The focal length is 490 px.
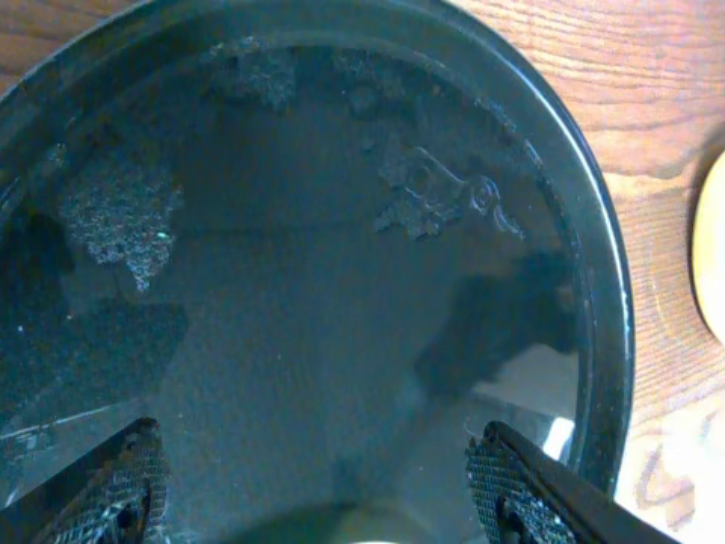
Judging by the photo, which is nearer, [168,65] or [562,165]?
[168,65]

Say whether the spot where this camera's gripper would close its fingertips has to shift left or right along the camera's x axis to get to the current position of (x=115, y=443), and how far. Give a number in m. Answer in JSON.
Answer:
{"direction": "left", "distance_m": 0.030}

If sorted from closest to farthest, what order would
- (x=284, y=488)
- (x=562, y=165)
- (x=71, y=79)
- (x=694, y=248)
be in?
(x=71, y=79)
(x=284, y=488)
(x=562, y=165)
(x=694, y=248)

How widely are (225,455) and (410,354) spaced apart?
0.312 ft

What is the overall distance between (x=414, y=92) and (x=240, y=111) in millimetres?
87

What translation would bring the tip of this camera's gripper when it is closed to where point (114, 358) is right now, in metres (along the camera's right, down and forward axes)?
(-0.075, -0.005, 0.064)

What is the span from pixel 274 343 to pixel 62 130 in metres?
0.105

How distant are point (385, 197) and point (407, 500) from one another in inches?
5.63

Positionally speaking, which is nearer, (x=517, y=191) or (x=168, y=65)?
(x=168, y=65)

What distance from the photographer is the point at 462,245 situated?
251 millimetres

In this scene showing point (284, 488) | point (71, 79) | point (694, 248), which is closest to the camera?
point (71, 79)

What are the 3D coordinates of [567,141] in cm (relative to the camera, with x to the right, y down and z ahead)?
(11.1, -7.1, 27.7)

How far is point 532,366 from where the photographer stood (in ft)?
0.923

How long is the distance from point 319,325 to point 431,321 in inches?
2.43

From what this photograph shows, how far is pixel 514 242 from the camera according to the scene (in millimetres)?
272

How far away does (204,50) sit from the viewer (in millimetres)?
169

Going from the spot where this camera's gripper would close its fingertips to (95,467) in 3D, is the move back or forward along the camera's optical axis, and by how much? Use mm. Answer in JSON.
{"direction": "back", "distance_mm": 27}

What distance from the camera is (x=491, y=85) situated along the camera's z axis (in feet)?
0.821

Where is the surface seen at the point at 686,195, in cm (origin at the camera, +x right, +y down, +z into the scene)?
(24.5, -5.8, 39.2)

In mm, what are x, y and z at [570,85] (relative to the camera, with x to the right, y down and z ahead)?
(124, -112, 304)

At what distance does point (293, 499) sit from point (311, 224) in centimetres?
11.5

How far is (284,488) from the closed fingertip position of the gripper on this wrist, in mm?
120

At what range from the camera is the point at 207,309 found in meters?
0.177

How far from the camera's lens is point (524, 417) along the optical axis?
0.917ft

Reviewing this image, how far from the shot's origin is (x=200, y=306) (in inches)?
6.90

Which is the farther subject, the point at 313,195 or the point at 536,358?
the point at 536,358

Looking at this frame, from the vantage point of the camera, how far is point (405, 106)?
0.225 meters
